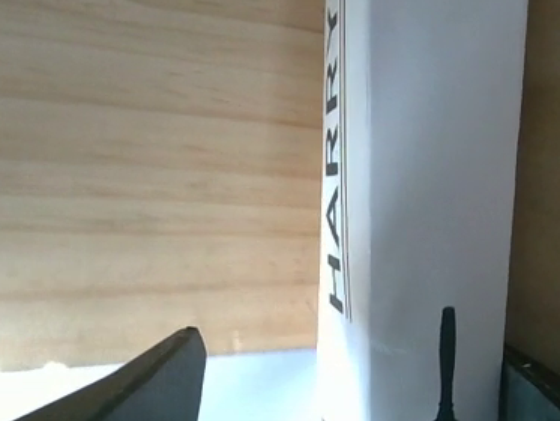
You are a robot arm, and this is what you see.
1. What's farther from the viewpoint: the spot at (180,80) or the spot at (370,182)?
the spot at (180,80)
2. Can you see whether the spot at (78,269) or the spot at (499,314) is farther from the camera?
the spot at (78,269)
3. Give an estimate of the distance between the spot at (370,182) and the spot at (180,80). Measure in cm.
about 8.6 centimetres
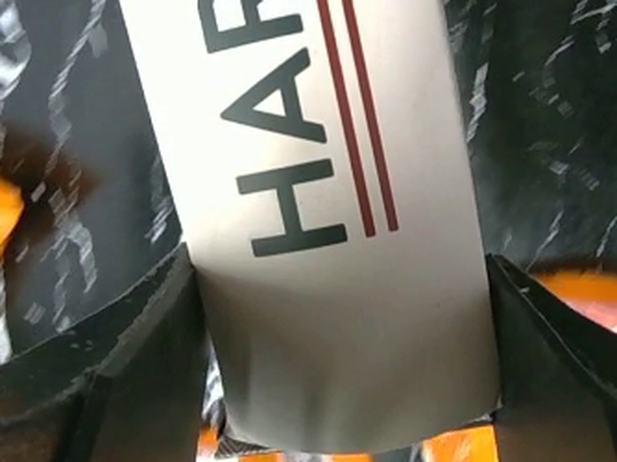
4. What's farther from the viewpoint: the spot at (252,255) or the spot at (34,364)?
the spot at (252,255)
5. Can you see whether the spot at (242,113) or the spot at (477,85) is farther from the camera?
the spot at (477,85)
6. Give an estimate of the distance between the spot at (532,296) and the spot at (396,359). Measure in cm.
about 2.6 centimetres
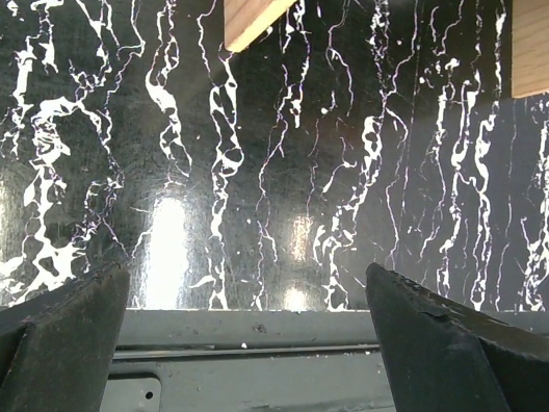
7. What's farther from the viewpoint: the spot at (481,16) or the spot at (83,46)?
the spot at (481,16)
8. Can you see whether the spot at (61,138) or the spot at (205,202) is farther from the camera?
the spot at (205,202)
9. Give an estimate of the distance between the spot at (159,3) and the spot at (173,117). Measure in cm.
about 9.2 centimetres
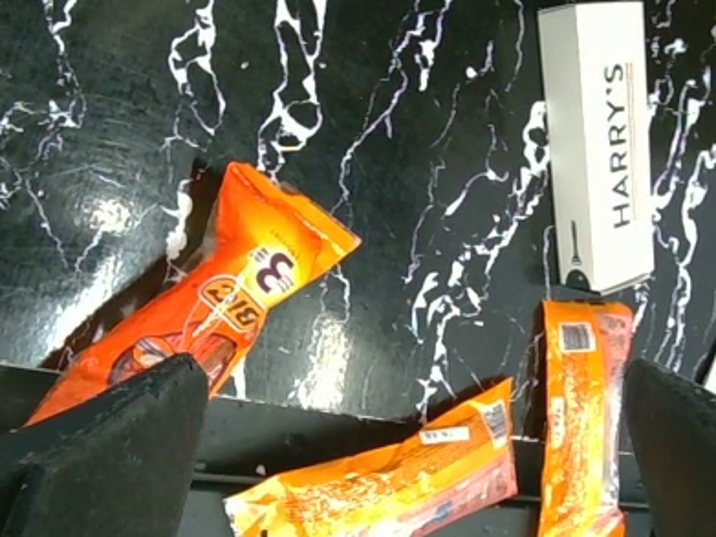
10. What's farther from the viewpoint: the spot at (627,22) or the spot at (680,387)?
the spot at (627,22)
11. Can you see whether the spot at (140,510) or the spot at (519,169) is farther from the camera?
the spot at (519,169)
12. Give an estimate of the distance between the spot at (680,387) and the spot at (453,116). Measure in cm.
about 28.9 centimetres
